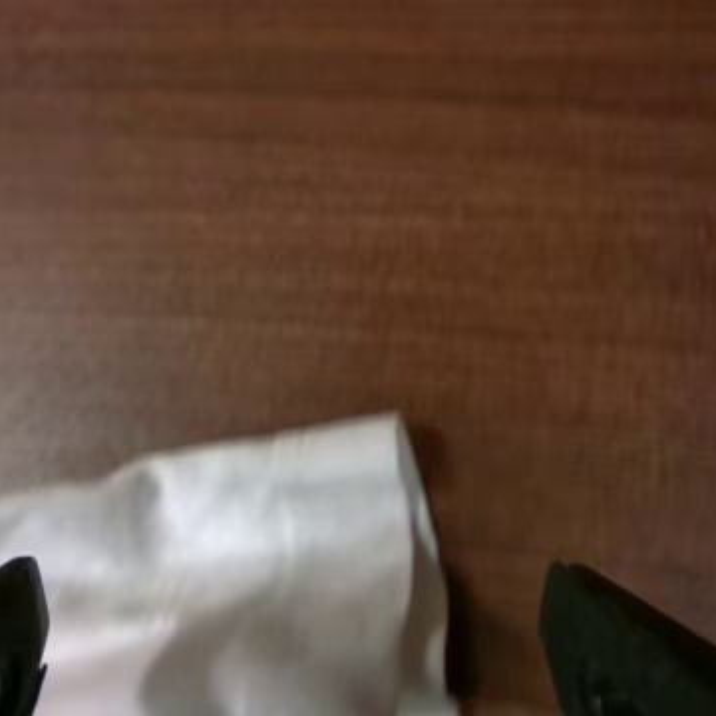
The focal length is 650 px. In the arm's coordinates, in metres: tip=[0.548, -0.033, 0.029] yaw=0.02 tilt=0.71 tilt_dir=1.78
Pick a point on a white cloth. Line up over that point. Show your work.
White cloth: at (237, 559)
Going straight down, the gripper lands at: (334, 577)
Gap right in the image ≈ -0.021 m
Gap up in the image ≈ 0.003 m
Image right, in the arm's axes = (cos(yaw), sin(yaw)) = (cos(0.02), sin(0.02)) = (1.000, 0.020)
Image up, in the arm's axes = (-sin(yaw), cos(yaw)) = (-0.020, 1.000)
Move = gap right * image right + gap up * image up = -0.021 * (1.000, 0.020) + 0.003 * (-0.020, 1.000) = (-0.021, 0.003) m
Target = tip + move = (0.548, -0.033) + (-0.021, 0.003) = (0.527, -0.030) m
Distance to move = sqrt((-0.021)^2 + 0.003^2) = 0.021 m
Lined up to begin with (within 0.02 m)? 0.021 >= 0.02, so no
